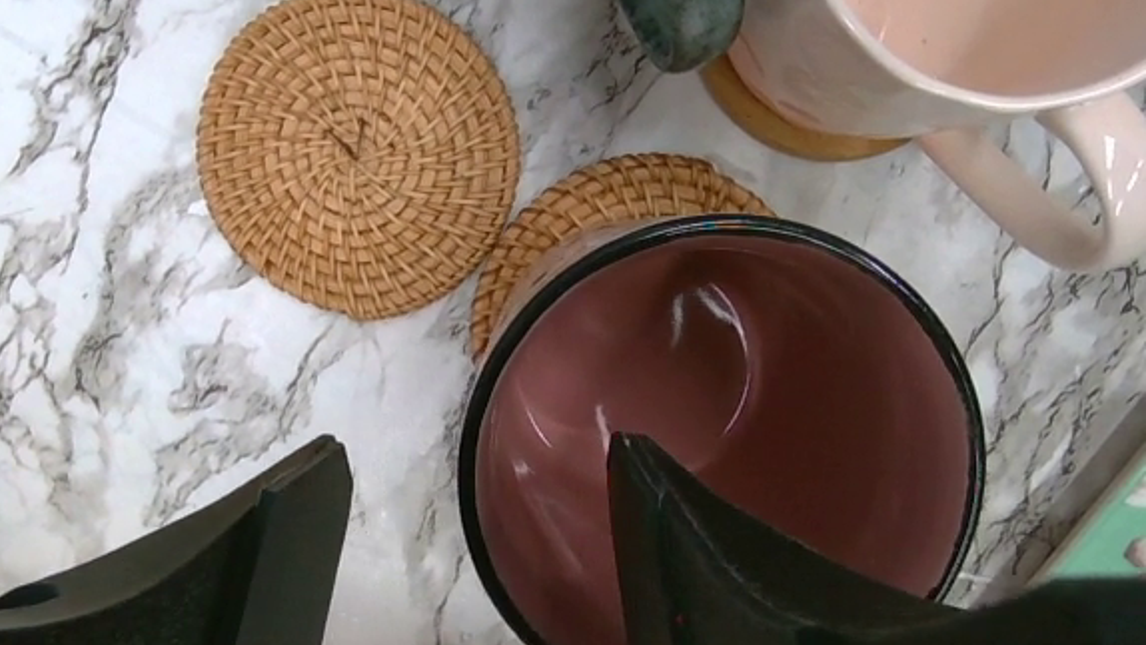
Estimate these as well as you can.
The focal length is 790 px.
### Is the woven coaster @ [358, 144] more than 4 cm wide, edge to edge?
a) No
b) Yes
b

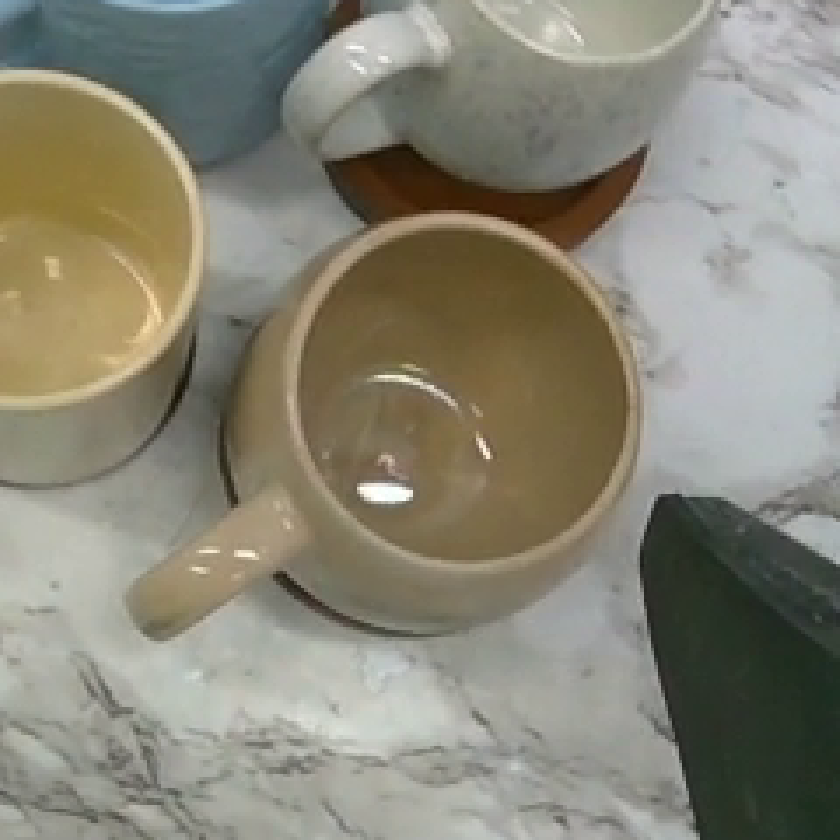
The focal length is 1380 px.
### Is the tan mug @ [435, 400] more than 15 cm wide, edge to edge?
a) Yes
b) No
b

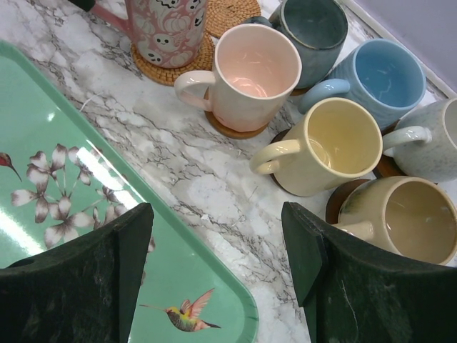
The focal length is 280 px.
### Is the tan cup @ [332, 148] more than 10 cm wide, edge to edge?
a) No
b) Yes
a

